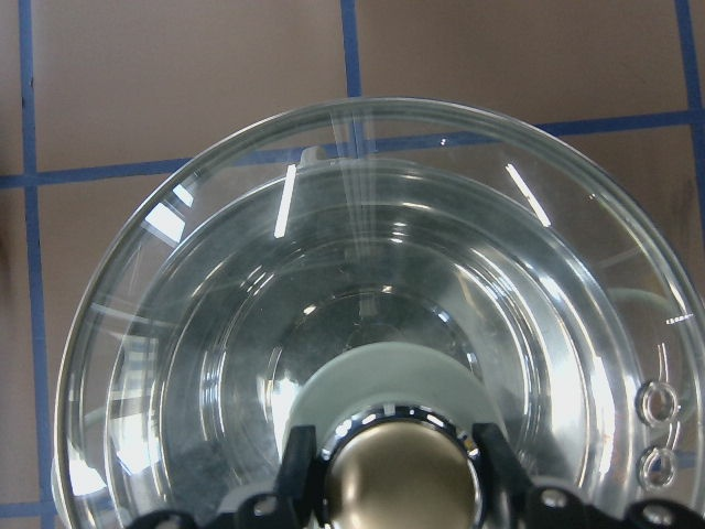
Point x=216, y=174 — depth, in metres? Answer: Around 0.204 m
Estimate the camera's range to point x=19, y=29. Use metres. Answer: Around 0.381 m
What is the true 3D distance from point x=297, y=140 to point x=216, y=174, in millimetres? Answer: Around 35 mm
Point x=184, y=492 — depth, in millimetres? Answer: Around 210 mm
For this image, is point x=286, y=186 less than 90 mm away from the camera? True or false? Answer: False
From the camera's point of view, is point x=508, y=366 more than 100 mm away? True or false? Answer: True
